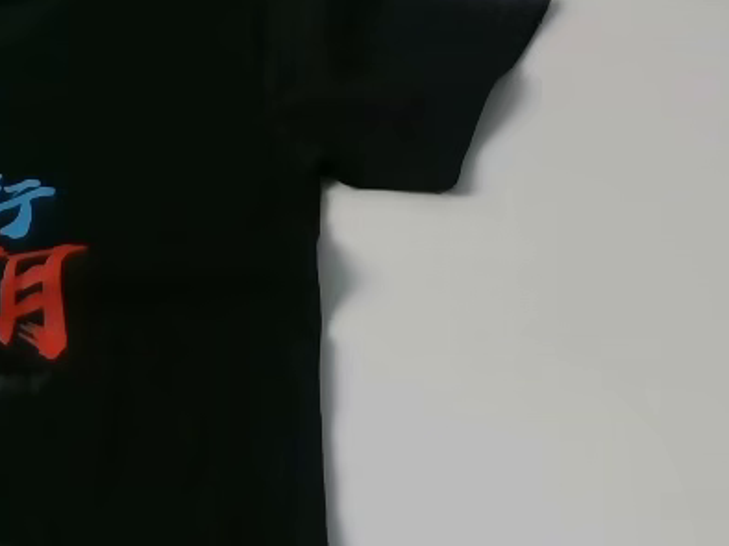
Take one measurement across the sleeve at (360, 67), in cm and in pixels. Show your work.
Physical size ≈ 12.9 cm
Opposite edges: (264, 43), (485, 98)
Apparent size = √((485 - 264)² + (98 - 43)²) = 228 px
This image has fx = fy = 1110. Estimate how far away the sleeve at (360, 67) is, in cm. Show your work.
Distance from the camera = focal length × physical size / apparent size = 1110 × 12.9 / 228 = 62.8 cm
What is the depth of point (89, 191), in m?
0.539
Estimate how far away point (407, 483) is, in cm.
42.9
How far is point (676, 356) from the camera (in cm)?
46.7
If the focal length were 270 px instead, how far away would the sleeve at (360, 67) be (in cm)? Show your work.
Distance from the camera = focal length × physical size / apparent size = 270 × 12.9 / 228 = 15.3 cm
